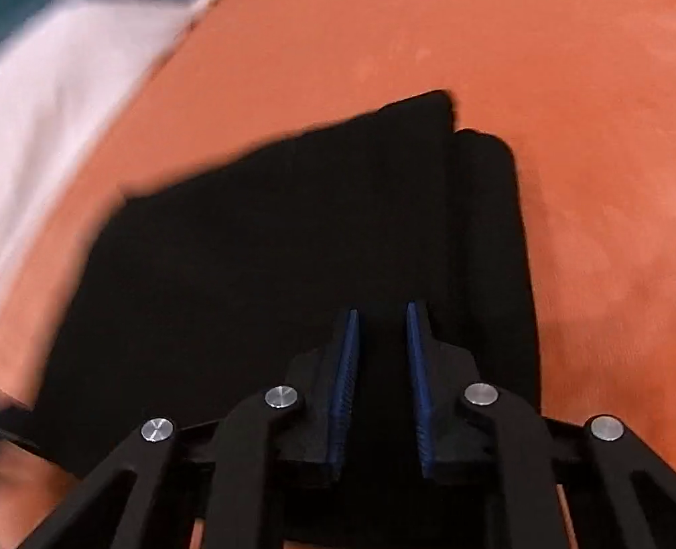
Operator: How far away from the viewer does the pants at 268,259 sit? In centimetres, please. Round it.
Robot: 18
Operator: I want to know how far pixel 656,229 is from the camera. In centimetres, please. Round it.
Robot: 11
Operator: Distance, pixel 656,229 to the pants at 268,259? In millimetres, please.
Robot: 160
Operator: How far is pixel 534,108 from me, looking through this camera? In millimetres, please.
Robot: 174
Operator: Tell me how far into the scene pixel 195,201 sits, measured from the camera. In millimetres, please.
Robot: 247
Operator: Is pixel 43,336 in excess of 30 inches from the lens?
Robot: no
